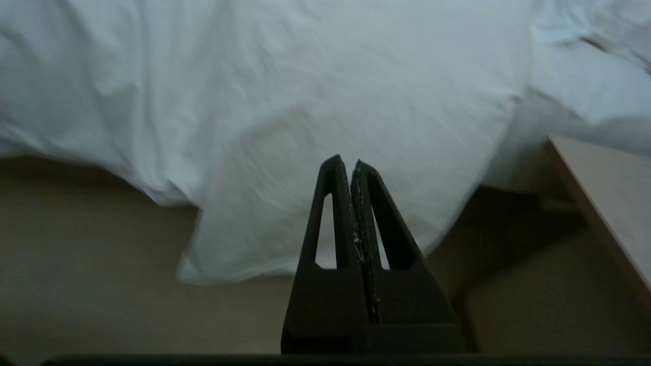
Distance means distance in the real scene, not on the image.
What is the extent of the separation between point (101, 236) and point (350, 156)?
60.5cm

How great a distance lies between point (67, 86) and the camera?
35.0cm

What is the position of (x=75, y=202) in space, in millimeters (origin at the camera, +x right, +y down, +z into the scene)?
(-544, 39, 703)

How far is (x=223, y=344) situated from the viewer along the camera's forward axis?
643mm

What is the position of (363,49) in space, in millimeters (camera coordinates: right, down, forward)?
(37, -138, 333)

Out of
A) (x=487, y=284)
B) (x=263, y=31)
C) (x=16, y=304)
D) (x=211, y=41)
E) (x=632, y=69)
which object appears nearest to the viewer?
(x=263, y=31)

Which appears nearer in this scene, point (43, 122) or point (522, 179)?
point (43, 122)

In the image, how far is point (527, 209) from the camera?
44.04 inches

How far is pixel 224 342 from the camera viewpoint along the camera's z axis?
25.41 inches

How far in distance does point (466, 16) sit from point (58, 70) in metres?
0.445

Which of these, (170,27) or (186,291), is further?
(186,291)

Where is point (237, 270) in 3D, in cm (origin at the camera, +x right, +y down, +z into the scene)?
(-12.0, 11.5, 43.8)

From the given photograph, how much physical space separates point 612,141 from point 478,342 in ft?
1.772

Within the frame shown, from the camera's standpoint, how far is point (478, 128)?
0.408 meters

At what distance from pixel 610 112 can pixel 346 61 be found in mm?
569

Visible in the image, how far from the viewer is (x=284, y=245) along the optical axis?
0.437 meters

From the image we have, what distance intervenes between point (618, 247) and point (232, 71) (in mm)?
534

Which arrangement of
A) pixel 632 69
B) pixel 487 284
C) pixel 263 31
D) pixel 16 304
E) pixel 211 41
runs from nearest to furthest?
pixel 263 31, pixel 211 41, pixel 16 304, pixel 632 69, pixel 487 284

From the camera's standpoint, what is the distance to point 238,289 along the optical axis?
71.3 cm

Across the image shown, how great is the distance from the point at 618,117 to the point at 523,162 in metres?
0.172

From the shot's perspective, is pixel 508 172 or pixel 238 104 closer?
pixel 238 104

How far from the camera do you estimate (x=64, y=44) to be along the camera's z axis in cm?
32.4

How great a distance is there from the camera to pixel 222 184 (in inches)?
14.14
